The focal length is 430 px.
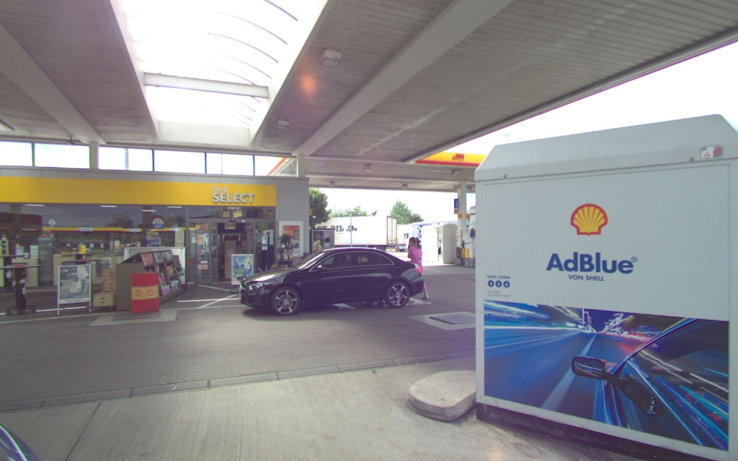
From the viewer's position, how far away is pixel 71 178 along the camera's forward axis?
47.3 feet

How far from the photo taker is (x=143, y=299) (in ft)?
31.9

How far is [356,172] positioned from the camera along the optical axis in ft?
72.8

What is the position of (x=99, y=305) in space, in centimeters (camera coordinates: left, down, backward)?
(623, 170, -995)

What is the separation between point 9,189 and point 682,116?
17.3m

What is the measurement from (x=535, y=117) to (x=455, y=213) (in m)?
23.3

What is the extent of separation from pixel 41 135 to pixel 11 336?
908 cm

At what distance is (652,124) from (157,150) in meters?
16.2

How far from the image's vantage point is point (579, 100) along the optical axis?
3188 mm

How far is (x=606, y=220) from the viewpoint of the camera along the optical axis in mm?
3107

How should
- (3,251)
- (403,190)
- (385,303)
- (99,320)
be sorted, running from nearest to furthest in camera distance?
1. (99,320)
2. (385,303)
3. (3,251)
4. (403,190)

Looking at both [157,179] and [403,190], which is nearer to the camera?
[157,179]

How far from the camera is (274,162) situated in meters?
21.4

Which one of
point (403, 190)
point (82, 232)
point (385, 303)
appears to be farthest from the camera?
point (403, 190)

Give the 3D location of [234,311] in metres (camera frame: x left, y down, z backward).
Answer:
(3.21, 1.88, -10.33)

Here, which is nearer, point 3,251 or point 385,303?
point 385,303

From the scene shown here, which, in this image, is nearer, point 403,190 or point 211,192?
point 211,192

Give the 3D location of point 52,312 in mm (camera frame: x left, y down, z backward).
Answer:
(7646, 1921, -10389)

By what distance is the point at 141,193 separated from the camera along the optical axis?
15.1 m

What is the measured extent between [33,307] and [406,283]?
9053 millimetres

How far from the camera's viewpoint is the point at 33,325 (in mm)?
8665

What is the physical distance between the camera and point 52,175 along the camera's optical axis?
1423 cm

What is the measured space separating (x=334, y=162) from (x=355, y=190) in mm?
9315
